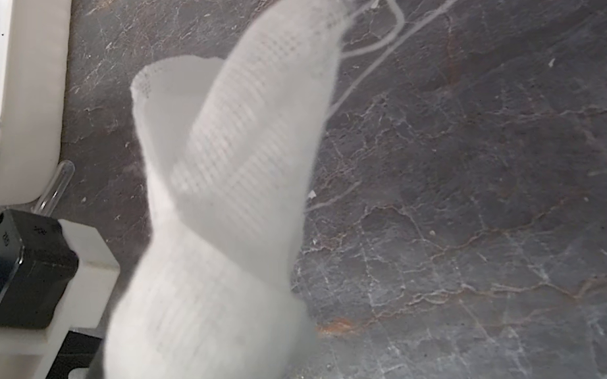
Prompt: What is the distance between the camera and the point at (x=12, y=11)?
Response: 10.7 inches

Prompt: Find the distance between the point at (x=131, y=310) and the camera.
Response: 2.7 inches

Prompt: I need the actual distance from the point at (x=592, y=175) to the point at (x=438, y=38), not the on-screen one.
Response: 2.9 inches

Prompt: Depth estimate for the point at (x=592, y=175), please.
Response: 7.8 inches

Prompt: Estimate the distance that separates the point at (x=364, y=280) and the point at (x=12, y=11).
Response: 11.3 inches

